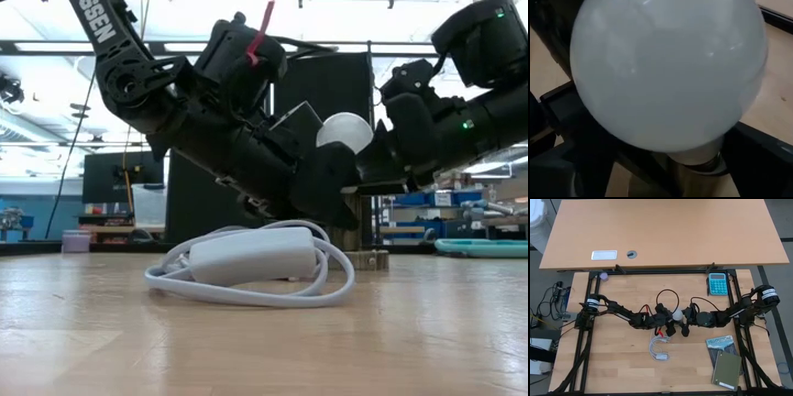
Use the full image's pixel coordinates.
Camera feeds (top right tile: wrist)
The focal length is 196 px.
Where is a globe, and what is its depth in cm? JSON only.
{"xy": [668, 64], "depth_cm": 5.1}
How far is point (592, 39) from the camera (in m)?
0.056
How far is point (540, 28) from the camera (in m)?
0.099
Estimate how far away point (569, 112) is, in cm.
10.0
